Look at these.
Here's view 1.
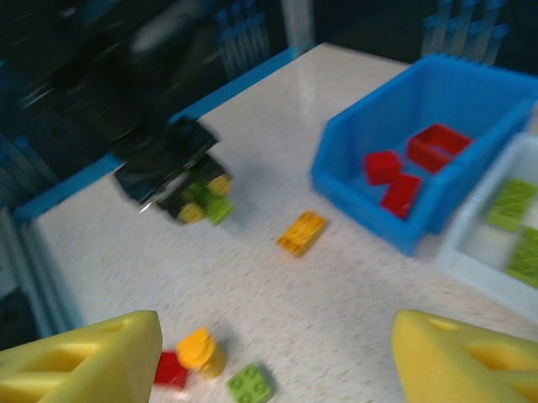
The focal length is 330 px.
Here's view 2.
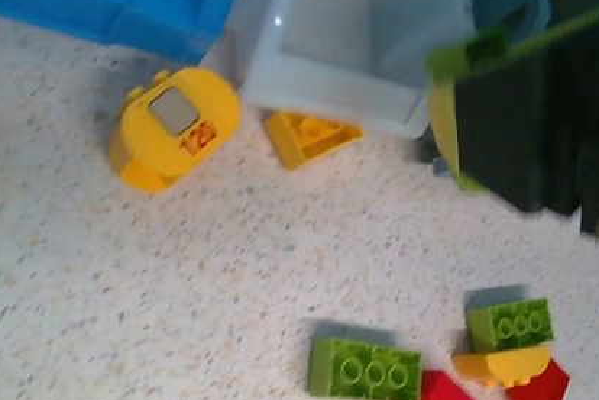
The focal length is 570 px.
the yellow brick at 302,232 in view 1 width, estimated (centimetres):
3
